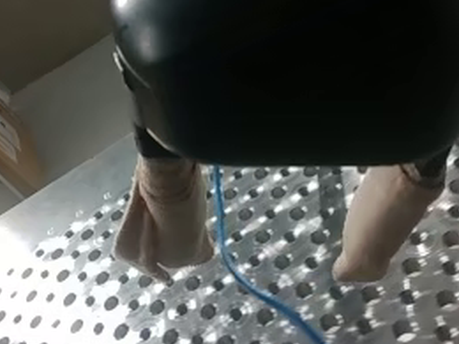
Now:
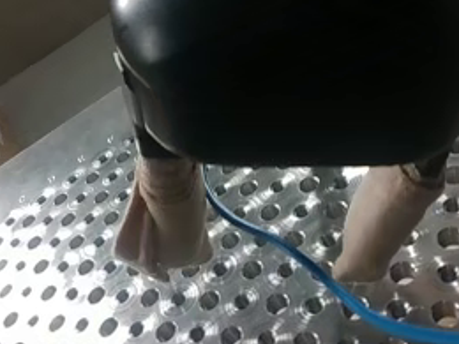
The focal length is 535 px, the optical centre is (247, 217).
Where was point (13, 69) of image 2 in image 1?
[32, 75]
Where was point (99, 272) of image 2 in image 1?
[123, 308]
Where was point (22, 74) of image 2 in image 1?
[40, 80]
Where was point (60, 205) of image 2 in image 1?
[87, 240]
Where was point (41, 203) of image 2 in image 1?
[69, 237]
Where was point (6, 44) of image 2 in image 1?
[26, 51]
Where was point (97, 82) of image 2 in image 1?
[114, 90]
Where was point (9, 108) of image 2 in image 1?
[27, 113]
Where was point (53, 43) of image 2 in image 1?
[72, 50]
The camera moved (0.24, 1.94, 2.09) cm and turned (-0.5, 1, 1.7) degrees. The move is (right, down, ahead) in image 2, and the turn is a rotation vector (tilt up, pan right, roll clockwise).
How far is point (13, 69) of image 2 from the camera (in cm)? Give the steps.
In image 1: (32, 75)
Lens distortion: small
Without the rotation = (32, 75) rotated by (0.5, -1, -1.7) degrees = (16, 76)
Parallax in y = 76 - 69 = 7 px, too small to triangulate
Estimated depth ≈ 223.3 cm
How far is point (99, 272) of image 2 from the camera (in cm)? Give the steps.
In image 1: (123, 308)
Lens distortion: small
Without the rotation = (123, 308) rotated by (0.5, -1, -1.7) degrees = (116, 307)
Parallax in y = 307 - 272 = 35 px
Pixels from centre = 307 - 217 = 90 px
Depth = (focal length * move down - pixels from centre * move ahead) / parallax = (535 * 1.94 - 90 * 2.09) / 35 = (1037.9 - 188.1) / 35 = 849.8 / 35 = 24.3 cm
